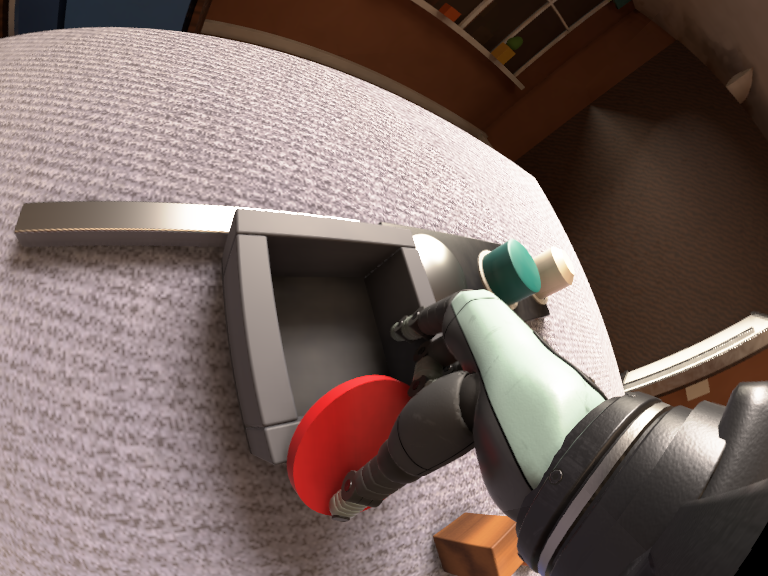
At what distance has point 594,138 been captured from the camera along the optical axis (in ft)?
6.04

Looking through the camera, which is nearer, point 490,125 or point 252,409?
point 252,409

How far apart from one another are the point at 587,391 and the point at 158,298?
245mm

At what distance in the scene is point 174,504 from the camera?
4.77 inches

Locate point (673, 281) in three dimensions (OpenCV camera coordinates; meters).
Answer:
(2.097, -0.047, 1.439)

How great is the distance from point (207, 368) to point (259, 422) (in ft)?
0.25

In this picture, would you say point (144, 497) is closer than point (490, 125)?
Yes

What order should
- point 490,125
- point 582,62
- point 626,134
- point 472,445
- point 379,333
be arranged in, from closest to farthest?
1. point 472,445
2. point 379,333
3. point 626,134
4. point 582,62
5. point 490,125

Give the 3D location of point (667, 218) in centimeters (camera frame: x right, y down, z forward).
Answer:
(208.4, -51.1, 144.8)

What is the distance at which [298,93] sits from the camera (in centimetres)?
37.3

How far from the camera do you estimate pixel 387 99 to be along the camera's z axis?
53.8 centimetres

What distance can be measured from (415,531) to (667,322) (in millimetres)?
2408

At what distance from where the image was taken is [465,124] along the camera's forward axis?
125.87 inches

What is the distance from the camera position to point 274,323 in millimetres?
153

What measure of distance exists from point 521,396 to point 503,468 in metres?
0.02

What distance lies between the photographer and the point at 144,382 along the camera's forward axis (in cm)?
14.5

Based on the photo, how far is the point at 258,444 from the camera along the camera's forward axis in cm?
14.0

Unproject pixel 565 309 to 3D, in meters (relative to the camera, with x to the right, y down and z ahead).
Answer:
(0.431, 0.051, 0.618)

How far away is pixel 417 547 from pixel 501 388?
0.24 meters

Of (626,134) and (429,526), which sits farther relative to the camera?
(626,134)

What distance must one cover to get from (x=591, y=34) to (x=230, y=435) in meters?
4.40

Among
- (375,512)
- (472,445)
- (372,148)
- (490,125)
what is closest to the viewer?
(472,445)

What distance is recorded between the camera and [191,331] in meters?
0.18
